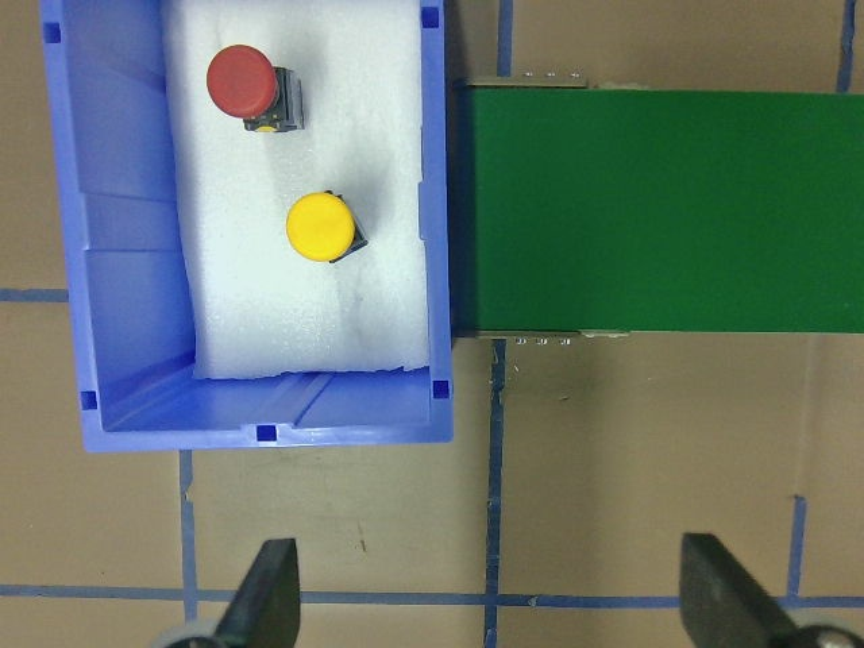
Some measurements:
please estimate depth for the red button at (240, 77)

13 inches

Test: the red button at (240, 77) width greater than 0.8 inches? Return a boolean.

true

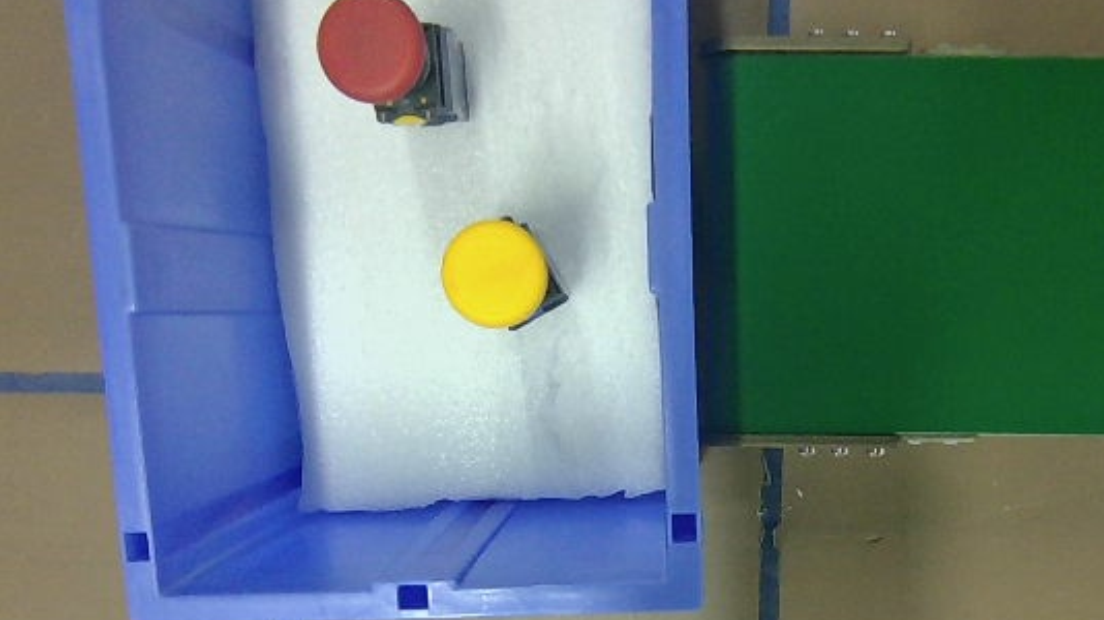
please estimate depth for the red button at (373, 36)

13 inches

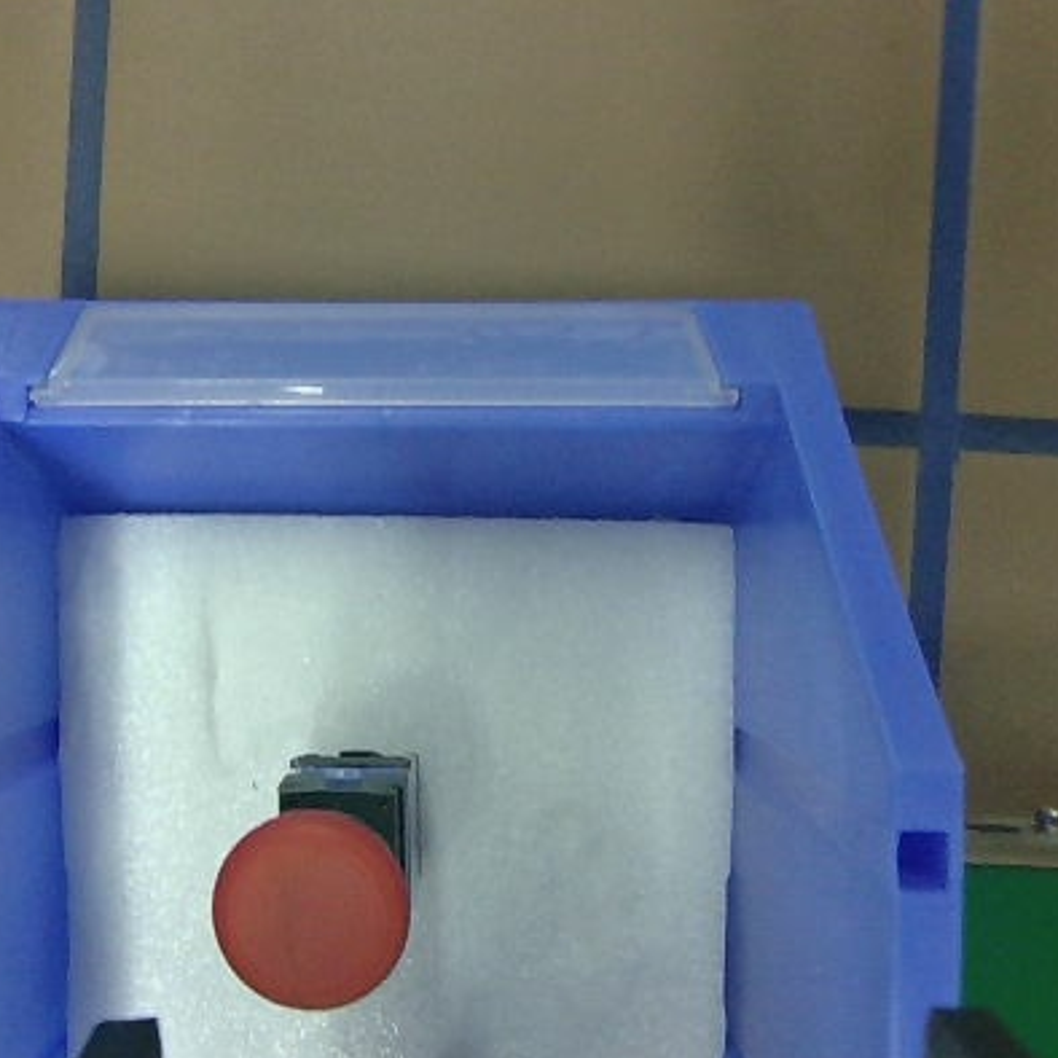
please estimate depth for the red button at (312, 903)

9 inches

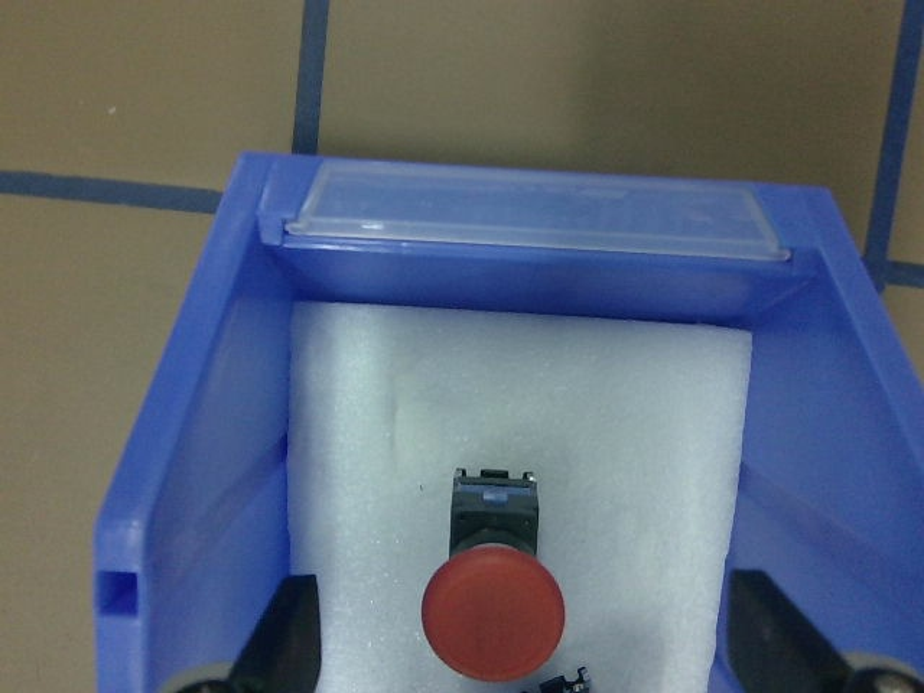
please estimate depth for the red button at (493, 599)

7 inches

